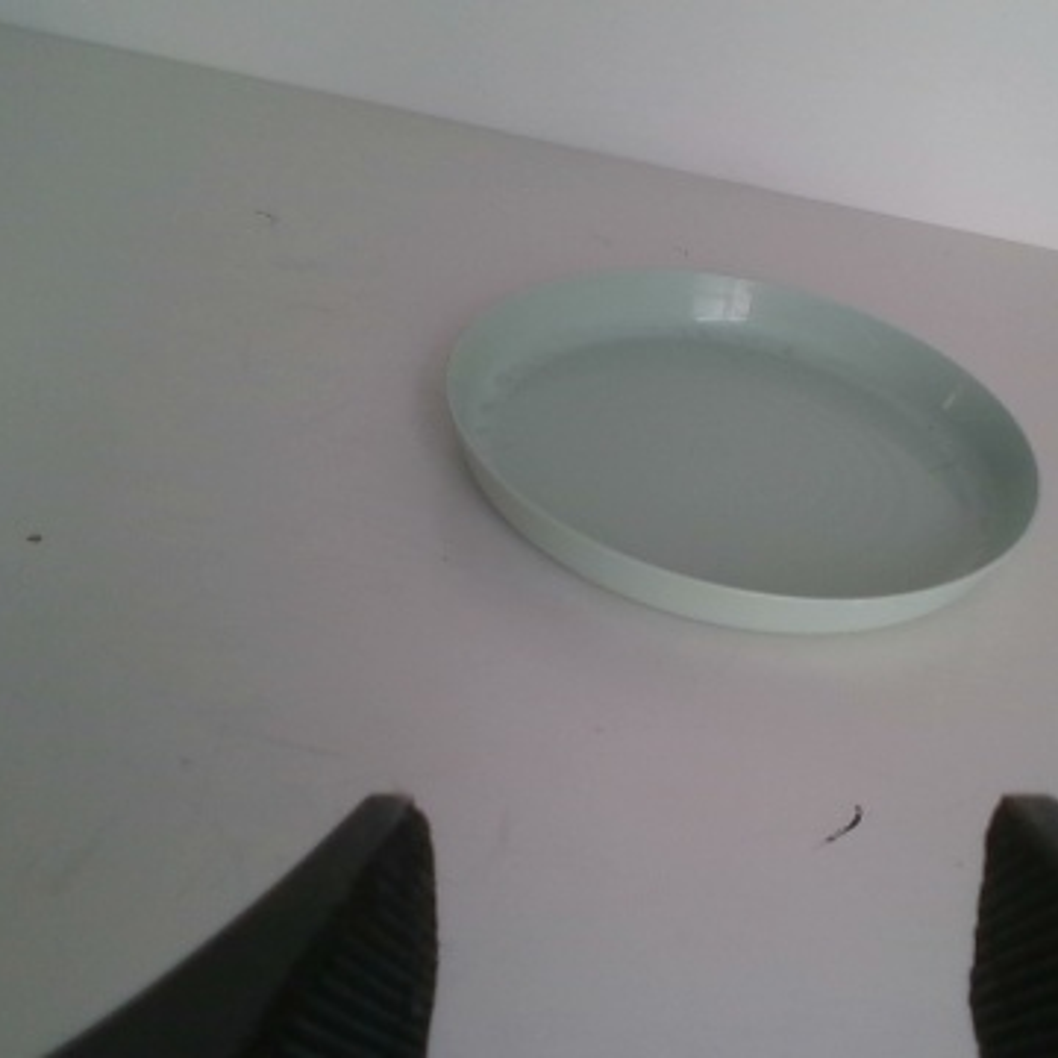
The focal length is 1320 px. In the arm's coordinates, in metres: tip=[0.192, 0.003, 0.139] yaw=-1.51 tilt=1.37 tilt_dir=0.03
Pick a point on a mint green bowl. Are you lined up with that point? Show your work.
Mint green bowl: pixel (739, 445)
Where the gripper would land if lowered straight down: below the picture
Offset right in the picture ~ 0.038 m
Offset up in the picture ~ 0.296 m
Picture right, in the arm's axes = (cos(yaw), sin(yaw)) = (cos(-1.51), sin(-1.51)) = (0.061, -0.998)
Picture up, in the arm's axes = (-sin(yaw), cos(yaw)) = (0.998, 0.061)
Move = offset right * picture right + offset up * picture up = 0.038 * (0.061, -0.998) + 0.296 * (0.998, 0.061) = (0.298, -0.020) m
New position = tip + move = (0.192, 0.003) + (0.298, -0.020) = (0.490, -0.017) m
Length of the move = sqrt(0.298**2 + (-0.020)**2) = 0.299 m
Lined up (within 0.02 m)? 0.299 >= 0.02, so no
